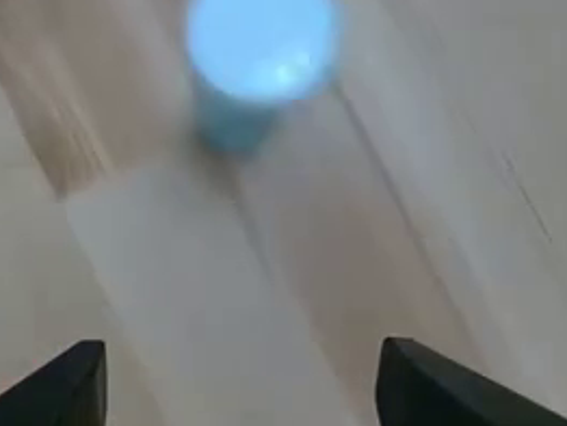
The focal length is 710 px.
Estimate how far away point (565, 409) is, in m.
0.182
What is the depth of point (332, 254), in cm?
18.3
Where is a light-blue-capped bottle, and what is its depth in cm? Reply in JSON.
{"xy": [258, 40], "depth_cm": 12.1}
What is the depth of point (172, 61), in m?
0.184
